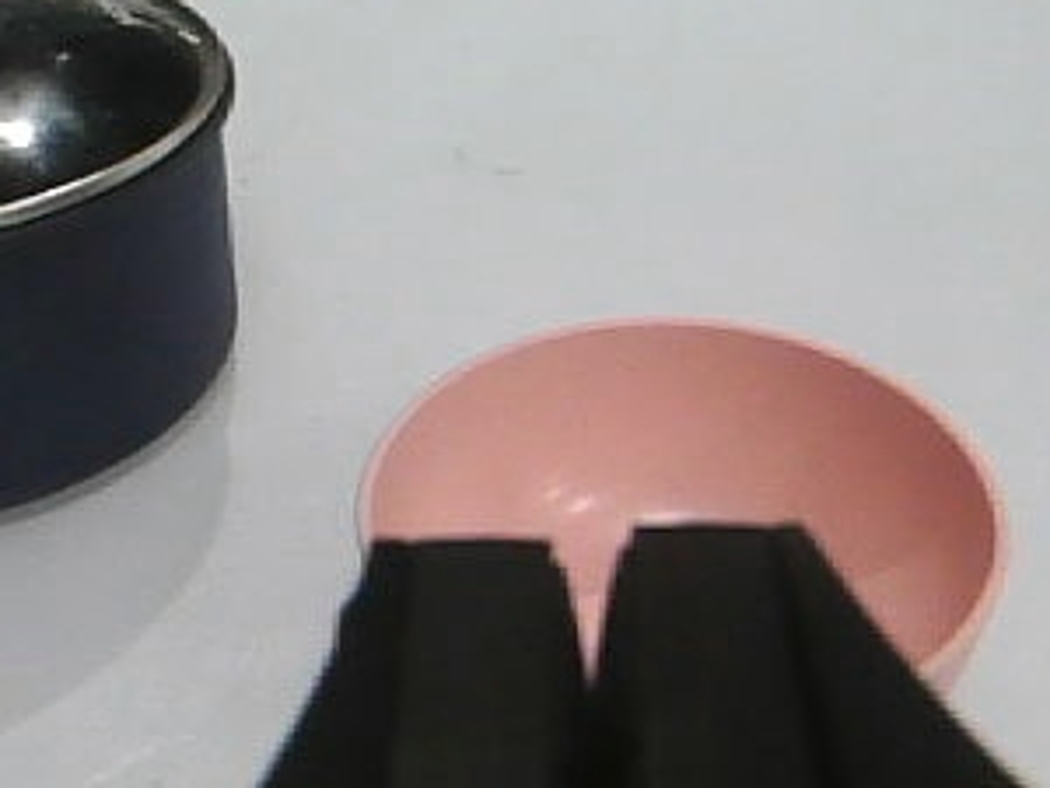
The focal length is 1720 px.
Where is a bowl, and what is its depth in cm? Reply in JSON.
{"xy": [572, 439], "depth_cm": 41.2}
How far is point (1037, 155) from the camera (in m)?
0.623
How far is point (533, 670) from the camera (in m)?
0.094
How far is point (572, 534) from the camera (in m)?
0.404
